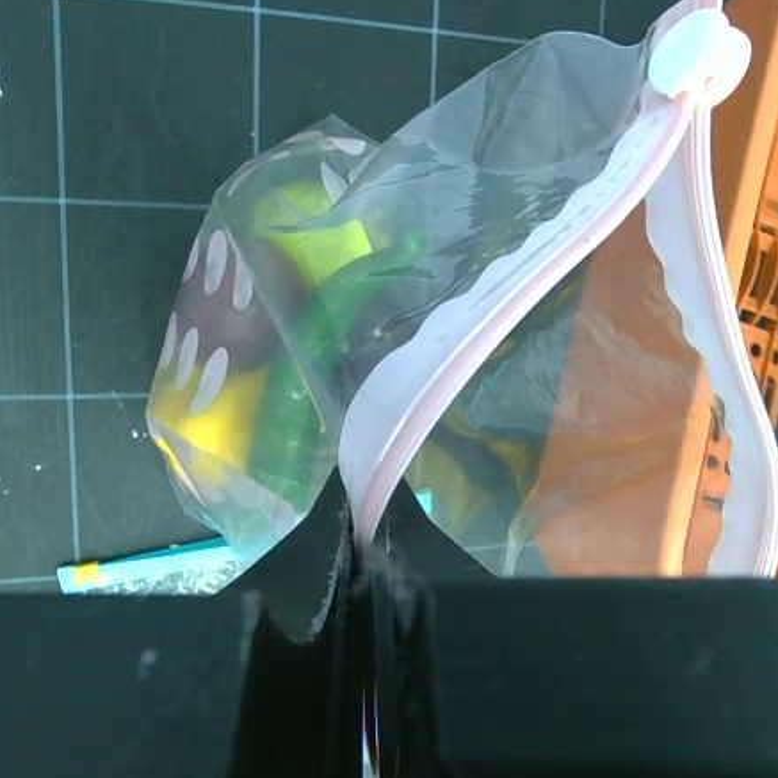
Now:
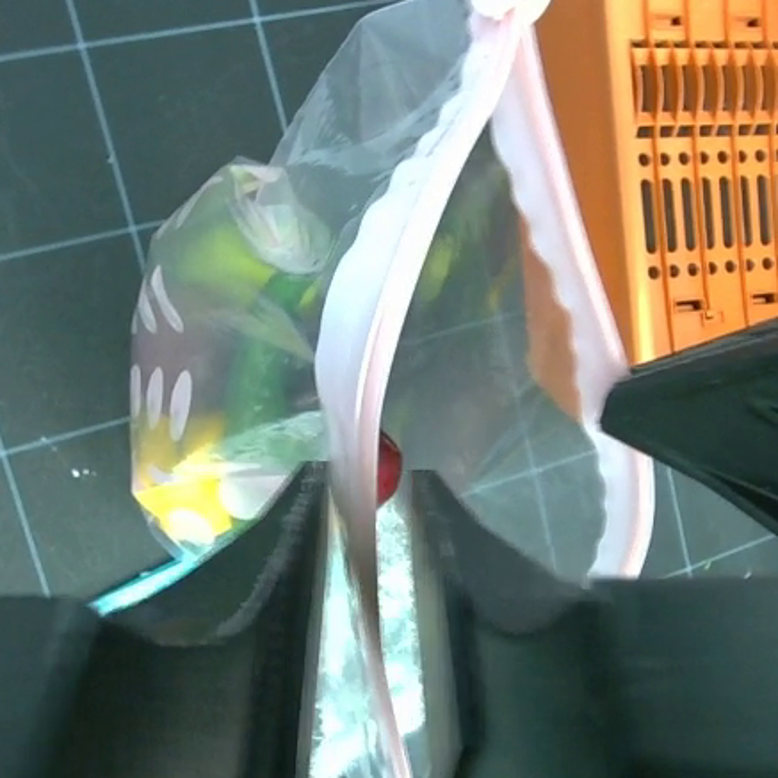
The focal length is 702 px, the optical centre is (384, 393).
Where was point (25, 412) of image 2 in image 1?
[102, 362]
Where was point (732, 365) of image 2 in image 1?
moved
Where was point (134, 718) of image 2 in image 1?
on the gripper
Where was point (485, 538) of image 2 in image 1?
on the gripper
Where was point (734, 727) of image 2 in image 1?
on the gripper
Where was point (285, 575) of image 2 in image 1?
on the gripper
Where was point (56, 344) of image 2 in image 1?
[150, 303]
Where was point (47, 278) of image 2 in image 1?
[159, 236]
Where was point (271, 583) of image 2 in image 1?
on the gripper
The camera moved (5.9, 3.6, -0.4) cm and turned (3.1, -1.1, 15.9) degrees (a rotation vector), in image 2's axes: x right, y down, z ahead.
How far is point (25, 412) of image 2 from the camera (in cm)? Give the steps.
In image 1: (102, 362)
Lens distortion: small
Corrected for the turn = (102, 362) rotated by (-3.1, 1.1, -15.9) degrees = (124, 476)
Parallax in x = 124 − 25 = 99 px
Pixels from centre = 124 − 384 = -260 px
Depth = (focal length × move right − pixels from centre × move ahead) / parallax = (702 × 5.9 − (-260) × (-0.4)) / 99 = (4141.8 − 104) / 99 = 4037.8 / 99 = 40.8 cm
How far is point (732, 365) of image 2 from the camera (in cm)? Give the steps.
In image 1: it moved, so can't triangulate
Estimated depth ≈ 13.7 cm
